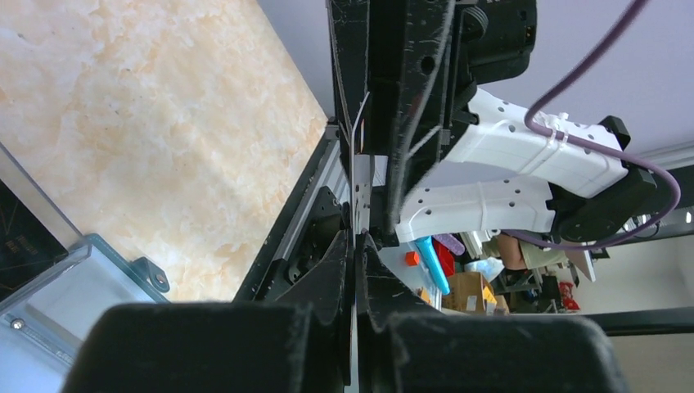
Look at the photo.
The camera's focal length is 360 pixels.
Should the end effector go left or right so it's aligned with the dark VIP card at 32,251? left
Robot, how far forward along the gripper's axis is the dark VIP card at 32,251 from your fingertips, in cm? 3.7
